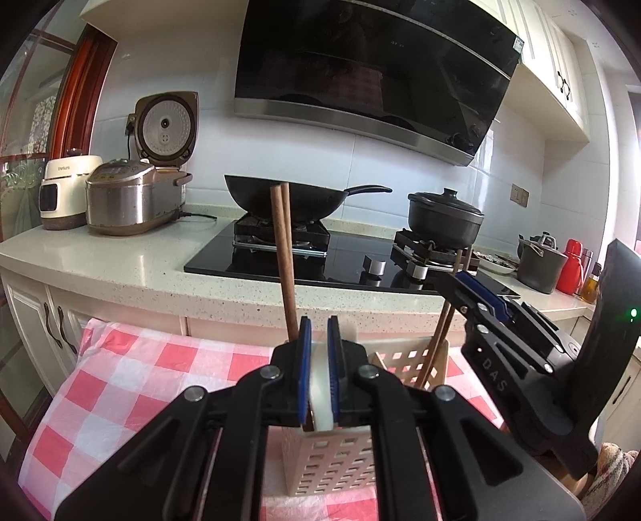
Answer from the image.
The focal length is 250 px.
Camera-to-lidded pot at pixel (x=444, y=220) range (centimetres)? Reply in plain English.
The lidded pot at pixel (x=444, y=220) lies at roughly 58.3 centimetres from the camera.
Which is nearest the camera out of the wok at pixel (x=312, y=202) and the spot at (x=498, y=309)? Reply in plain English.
Of the wok at pixel (x=312, y=202) and the spot at (x=498, y=309), nearest the camera position is the spot at (x=498, y=309).
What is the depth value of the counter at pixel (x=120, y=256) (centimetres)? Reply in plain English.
The camera sees the counter at pixel (x=120, y=256) at a depth of 37.8 centimetres.
